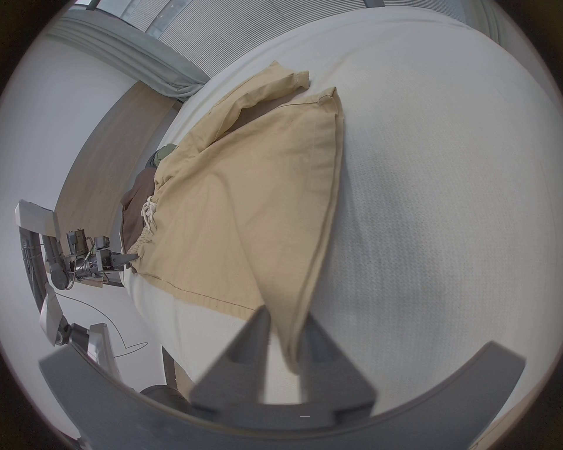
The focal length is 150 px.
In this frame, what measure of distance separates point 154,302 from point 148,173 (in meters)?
0.458

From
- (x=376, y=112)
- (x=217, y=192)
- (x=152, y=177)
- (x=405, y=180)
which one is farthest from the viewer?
(x=152, y=177)

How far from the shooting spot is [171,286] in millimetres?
194

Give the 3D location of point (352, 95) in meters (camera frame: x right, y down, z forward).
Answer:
(0.079, -0.144, 0.127)

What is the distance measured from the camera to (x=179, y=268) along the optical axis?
0.196 metres

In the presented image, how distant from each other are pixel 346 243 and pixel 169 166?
35.6 centimetres

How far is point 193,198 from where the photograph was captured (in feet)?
0.729

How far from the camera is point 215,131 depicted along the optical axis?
0.191 m

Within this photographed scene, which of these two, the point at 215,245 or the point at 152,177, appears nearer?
the point at 215,245

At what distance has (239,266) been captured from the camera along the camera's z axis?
142 millimetres

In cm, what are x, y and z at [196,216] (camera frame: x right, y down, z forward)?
(-12.4, -1.3, 20.6)

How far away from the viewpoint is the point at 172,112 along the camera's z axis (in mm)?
882

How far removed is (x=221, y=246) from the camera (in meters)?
0.162

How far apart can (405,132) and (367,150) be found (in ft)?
0.131

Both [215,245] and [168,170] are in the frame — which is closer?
[215,245]

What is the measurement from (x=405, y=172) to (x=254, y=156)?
0.501 feet

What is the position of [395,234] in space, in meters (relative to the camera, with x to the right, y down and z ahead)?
(0.073, 0.006, 0.083)

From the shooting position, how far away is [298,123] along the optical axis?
0.142 m

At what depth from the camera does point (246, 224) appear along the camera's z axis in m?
0.141

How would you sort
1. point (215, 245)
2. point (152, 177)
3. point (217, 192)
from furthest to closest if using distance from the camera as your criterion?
1. point (152, 177)
2. point (217, 192)
3. point (215, 245)

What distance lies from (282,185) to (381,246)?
9.3 cm

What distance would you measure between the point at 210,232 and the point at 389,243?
7.18 inches

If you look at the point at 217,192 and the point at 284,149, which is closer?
the point at 284,149
